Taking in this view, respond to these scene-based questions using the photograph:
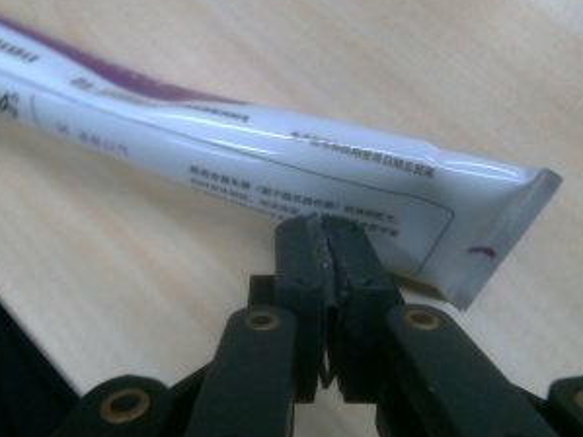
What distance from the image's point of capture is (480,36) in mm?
145

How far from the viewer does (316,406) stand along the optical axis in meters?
0.110

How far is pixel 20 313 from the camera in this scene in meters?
0.117

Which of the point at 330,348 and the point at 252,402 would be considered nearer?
the point at 252,402

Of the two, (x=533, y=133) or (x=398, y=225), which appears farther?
(x=533, y=133)

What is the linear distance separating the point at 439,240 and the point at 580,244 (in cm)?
6.4

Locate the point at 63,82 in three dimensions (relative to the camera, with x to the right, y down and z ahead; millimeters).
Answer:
(-63, -37, 113)

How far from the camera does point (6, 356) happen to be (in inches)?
6.67

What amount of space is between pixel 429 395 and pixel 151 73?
12.6cm

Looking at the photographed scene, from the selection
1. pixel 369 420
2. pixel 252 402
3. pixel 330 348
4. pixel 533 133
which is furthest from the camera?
pixel 533 133

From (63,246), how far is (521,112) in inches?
5.83

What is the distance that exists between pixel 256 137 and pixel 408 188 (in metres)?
0.039

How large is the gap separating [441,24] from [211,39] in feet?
0.256

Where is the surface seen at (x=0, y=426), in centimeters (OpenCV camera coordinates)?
(-11.9, 8.5, 16.7)

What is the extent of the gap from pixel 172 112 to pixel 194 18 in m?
0.052

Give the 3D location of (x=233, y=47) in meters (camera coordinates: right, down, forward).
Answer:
(-0.020, -0.057, 0.141)

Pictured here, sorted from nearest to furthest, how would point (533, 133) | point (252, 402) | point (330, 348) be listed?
point (252, 402) → point (330, 348) → point (533, 133)

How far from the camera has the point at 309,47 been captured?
5.57 inches

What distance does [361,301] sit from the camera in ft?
0.240

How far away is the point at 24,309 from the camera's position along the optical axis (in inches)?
4.61

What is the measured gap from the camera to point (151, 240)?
123 millimetres

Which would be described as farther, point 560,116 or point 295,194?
point 560,116

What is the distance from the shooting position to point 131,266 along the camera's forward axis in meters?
0.121
